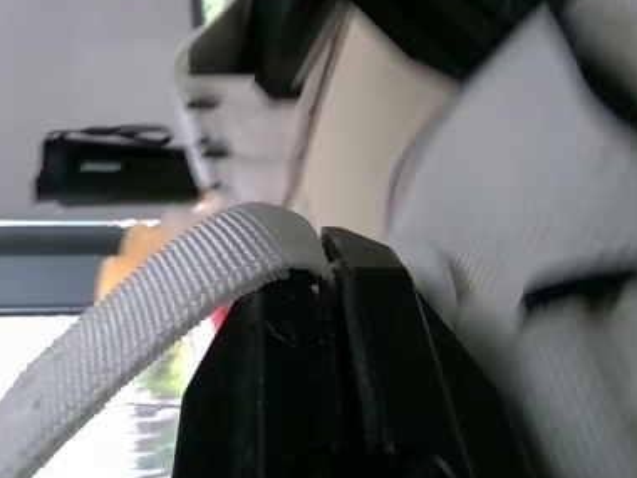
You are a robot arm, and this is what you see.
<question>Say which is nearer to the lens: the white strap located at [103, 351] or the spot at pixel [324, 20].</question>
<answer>the white strap located at [103, 351]</answer>
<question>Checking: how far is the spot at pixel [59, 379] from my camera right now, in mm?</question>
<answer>68 mm</answer>
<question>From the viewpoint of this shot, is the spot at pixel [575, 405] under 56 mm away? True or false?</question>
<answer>false</answer>
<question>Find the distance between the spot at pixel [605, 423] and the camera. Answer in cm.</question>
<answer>6.8 cm</answer>
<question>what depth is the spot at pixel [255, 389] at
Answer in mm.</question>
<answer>63 mm</answer>
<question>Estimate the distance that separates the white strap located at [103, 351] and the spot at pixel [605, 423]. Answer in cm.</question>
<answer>5.1 cm</answer>
